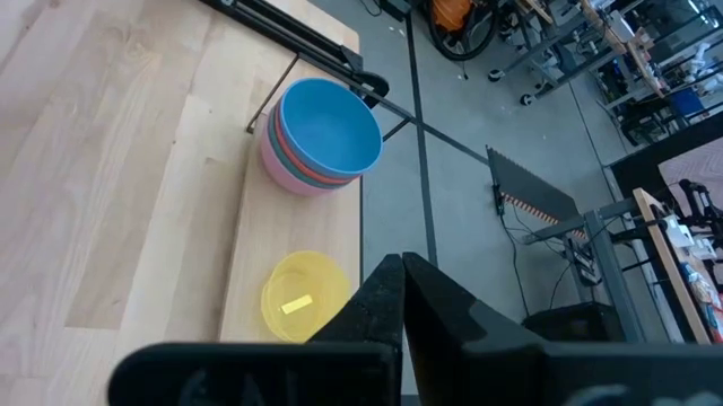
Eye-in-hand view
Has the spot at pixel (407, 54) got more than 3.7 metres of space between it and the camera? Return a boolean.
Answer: False
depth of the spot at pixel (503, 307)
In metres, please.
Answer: 2.25 metres
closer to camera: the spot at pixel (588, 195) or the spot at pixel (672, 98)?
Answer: The spot at pixel (588, 195)
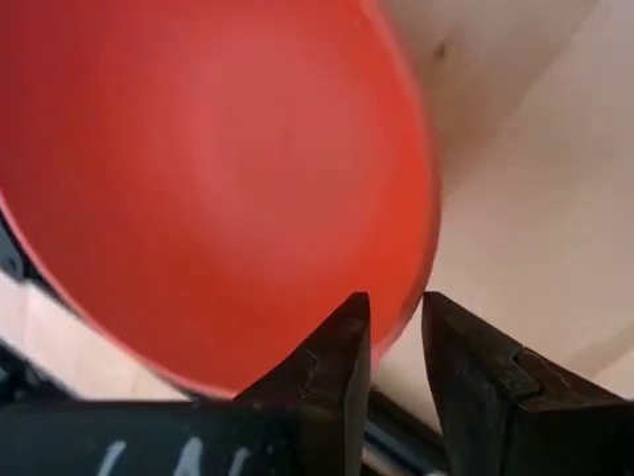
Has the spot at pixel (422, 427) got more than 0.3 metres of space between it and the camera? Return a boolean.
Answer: False
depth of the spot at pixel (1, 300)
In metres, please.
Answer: 0.30 metres
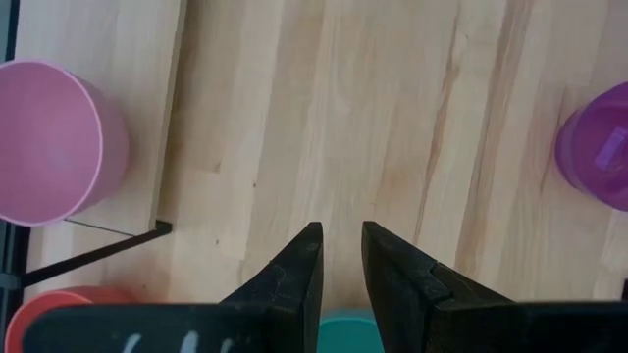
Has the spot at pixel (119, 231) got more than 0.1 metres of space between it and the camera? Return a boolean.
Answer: True
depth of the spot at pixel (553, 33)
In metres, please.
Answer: 0.32 metres
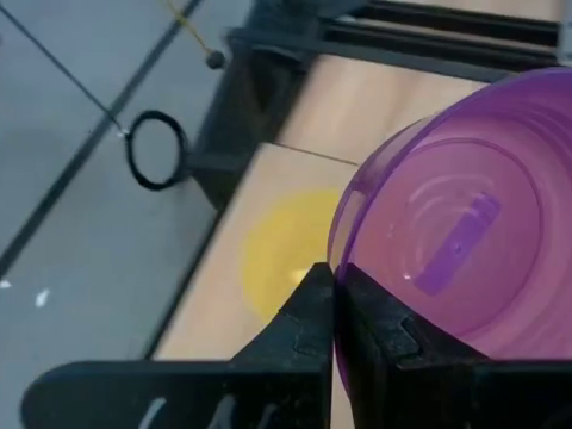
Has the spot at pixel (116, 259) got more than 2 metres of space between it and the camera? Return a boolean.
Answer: False
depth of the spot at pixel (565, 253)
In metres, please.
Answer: 0.14 metres
